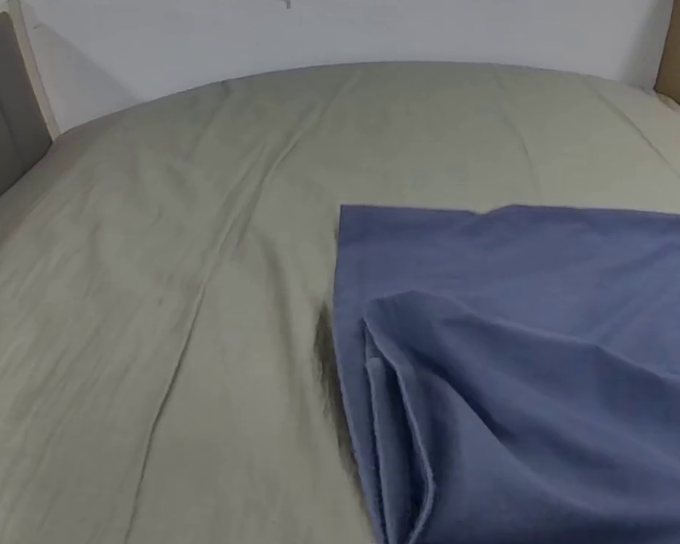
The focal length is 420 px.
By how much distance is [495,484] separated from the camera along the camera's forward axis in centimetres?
13.7

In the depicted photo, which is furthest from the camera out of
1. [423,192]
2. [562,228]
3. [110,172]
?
[110,172]

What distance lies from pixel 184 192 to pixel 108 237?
0.308 feet

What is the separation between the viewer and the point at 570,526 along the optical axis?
0.416ft

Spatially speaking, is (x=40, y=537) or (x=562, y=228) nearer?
(x=40, y=537)

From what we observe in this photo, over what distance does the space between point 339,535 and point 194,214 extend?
328mm

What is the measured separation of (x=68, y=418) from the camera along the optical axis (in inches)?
9.21

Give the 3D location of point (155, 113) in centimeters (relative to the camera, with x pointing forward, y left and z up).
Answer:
(77.6, 36.5, 32.8)

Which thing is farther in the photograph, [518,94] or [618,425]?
[518,94]

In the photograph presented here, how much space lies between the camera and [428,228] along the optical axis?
12.74 inches

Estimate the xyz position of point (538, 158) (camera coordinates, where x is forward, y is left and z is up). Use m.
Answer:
(0.442, -0.218, 0.139)

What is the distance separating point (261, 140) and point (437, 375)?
44.2cm

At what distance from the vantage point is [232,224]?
0.378m

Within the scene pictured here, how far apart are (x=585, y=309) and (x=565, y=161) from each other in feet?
0.902

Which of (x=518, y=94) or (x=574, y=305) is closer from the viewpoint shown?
(x=574, y=305)

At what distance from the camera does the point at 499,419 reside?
6.53 inches

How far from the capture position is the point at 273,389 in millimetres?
232

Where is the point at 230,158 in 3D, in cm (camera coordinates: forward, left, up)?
(50.2, 13.2, 14.1)

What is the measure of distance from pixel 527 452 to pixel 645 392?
0.273ft

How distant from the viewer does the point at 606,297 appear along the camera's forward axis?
24.5 cm

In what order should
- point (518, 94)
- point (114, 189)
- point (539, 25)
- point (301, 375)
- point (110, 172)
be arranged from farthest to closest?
point (539, 25), point (518, 94), point (110, 172), point (114, 189), point (301, 375)

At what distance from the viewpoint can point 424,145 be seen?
1.560 ft

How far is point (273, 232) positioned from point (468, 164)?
21.8 centimetres
